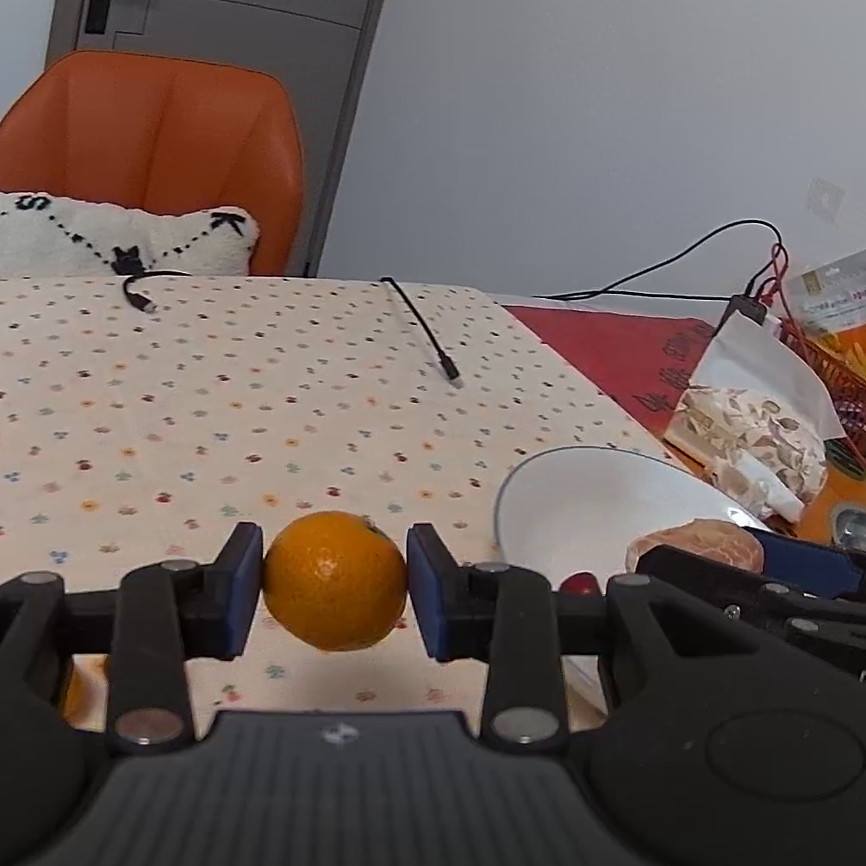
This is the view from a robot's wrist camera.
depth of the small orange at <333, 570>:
13.6cm.
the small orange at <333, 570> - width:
3.4cm.
